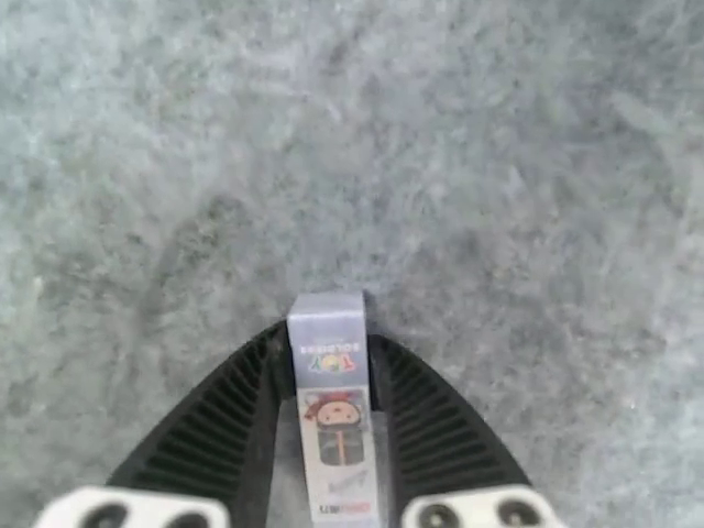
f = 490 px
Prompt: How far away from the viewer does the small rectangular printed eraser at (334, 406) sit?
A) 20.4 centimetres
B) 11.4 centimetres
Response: B) 11.4 centimetres

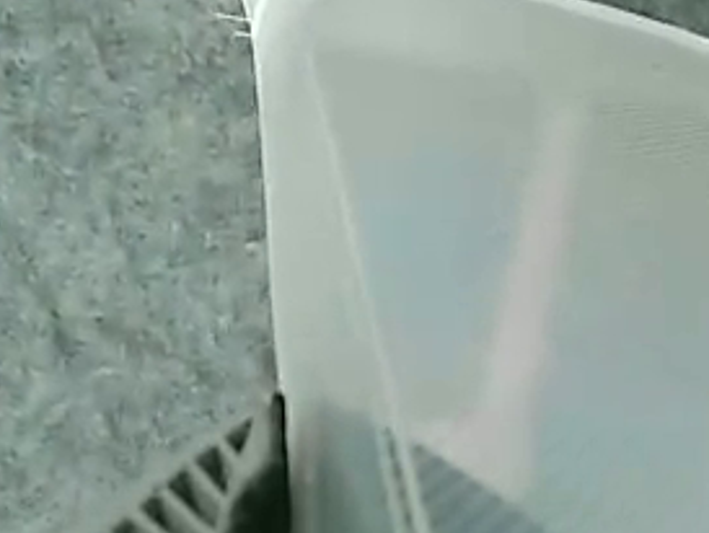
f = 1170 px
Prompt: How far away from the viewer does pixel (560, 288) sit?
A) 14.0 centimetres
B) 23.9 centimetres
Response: B) 23.9 centimetres

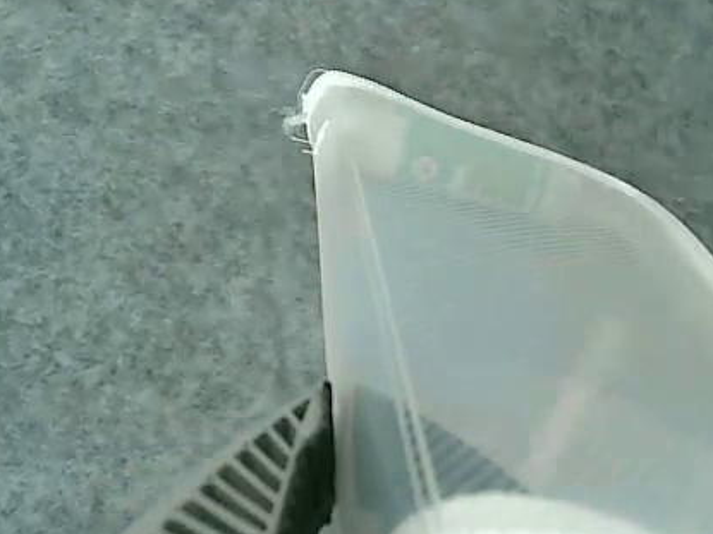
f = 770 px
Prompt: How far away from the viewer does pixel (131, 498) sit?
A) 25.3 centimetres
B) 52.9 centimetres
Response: A) 25.3 centimetres

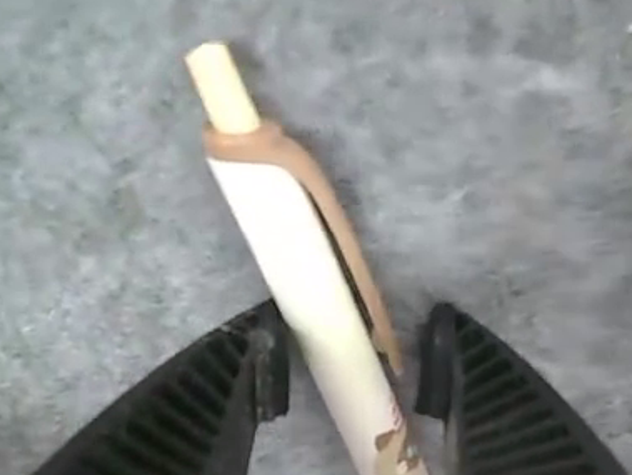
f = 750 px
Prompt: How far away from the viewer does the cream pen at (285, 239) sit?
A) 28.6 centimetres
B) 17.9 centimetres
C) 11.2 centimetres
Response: C) 11.2 centimetres

